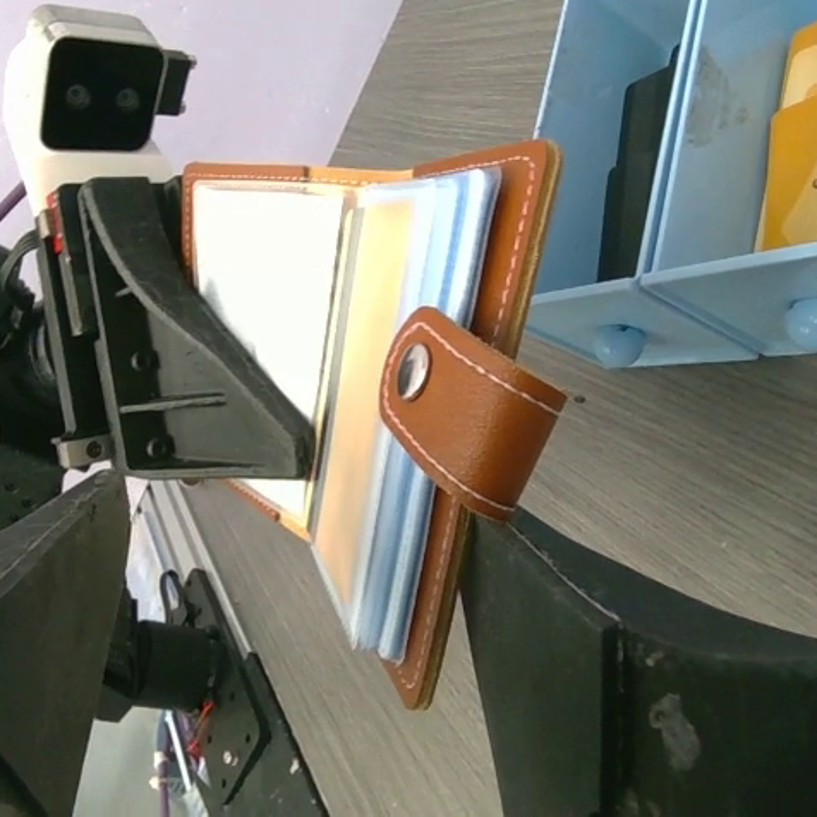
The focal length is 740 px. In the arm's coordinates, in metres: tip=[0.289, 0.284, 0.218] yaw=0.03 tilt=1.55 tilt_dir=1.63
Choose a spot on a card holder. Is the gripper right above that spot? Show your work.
Card holder: pixel (474, 426)
Going straight down, the gripper lands at: (352, 512)
Gap right in the image: about 0.048 m
Gap up in the image: about -0.011 m (measured in the arm's xy plane; from this camera angle, the point appears above the landing spot)
Image right, in the arm's axes = (cos(yaw), sin(yaw)) = (cos(0.03), sin(0.03)) = (1.000, 0.030)
Image up, in the arm's axes = (-sin(yaw), cos(yaw)) = (-0.030, 1.000)
Move = gap right * image right + gap up * image up = 0.048 * (1.000, 0.030) + (-0.011) * (-0.030, 1.000) = (0.048, -0.010) m
Goal = tip + move = (0.289, 0.284) + (0.048, -0.010) = (0.337, 0.274) m
Length of the move = sqrt(0.048^2 + (-0.010)^2) = 0.049 m
Lined up (within 0.02 m)? 0.049 >= 0.02, so no
